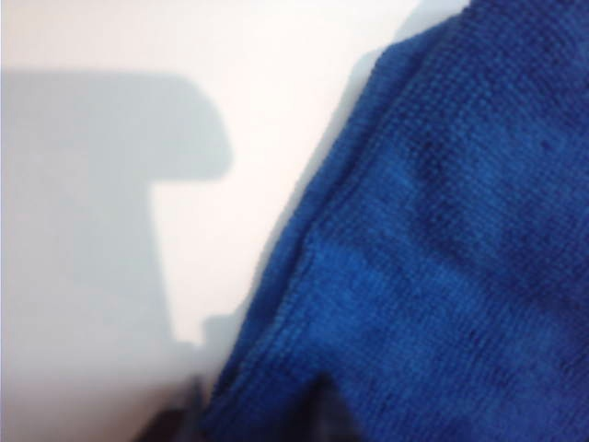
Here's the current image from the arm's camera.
**Question:** Let me know the depth of the spot at [491, 115]. A rough figure will do.
**Answer:** The range from the camera to the spot at [491, 115] is 94 mm.

**Question:** Depth to the spot at [194, 349], please. A rough figure will do.
**Answer:** From the viewpoint of this photo, the spot at [194, 349] is 116 mm away.

**Question:** At what distance from the camera does the spot at [247, 62] appear? A rough figure will do.
**Answer:** From where the picture was taken, the spot at [247, 62] is about 111 mm away.

